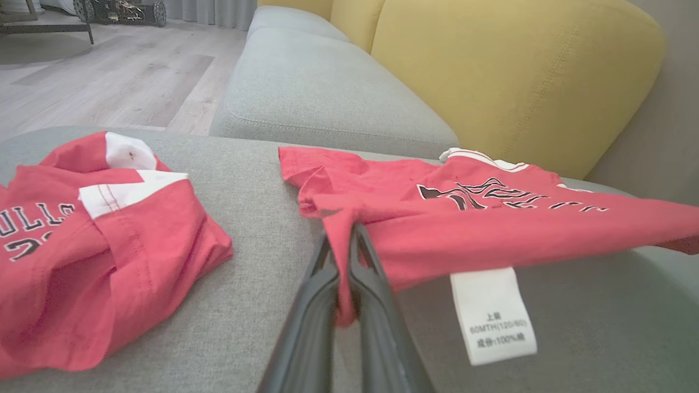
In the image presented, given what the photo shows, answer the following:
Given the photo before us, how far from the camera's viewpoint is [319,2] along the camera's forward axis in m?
2.407

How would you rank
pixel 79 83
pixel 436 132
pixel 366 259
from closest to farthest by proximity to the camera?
pixel 366 259, pixel 436 132, pixel 79 83

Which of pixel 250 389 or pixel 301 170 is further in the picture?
pixel 301 170

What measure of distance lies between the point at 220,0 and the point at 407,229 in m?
3.788

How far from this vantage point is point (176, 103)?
131.1cm

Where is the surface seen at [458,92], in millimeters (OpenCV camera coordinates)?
(292, -279, 785)

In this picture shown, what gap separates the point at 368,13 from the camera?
153.5 centimetres

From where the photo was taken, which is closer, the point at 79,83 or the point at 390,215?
the point at 390,215

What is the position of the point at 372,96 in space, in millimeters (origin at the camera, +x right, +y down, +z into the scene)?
(54, -239, 699)

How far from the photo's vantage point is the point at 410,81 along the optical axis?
1.046 m

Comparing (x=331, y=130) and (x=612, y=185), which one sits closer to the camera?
(x=331, y=130)

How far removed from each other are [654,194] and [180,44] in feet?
9.075

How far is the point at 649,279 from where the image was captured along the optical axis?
0.304 metres

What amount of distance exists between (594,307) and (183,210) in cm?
35.1

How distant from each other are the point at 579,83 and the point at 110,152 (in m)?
0.743

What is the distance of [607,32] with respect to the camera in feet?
1.698

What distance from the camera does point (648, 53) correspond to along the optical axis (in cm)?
55.1

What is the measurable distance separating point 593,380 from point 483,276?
0.179 m

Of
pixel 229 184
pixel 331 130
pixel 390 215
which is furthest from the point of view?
pixel 331 130

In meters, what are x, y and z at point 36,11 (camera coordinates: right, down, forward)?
(-2.436, -1.450, 2.052)

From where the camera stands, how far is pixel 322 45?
1.119m

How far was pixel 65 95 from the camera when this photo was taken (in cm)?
114.7

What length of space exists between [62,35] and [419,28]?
2.356m
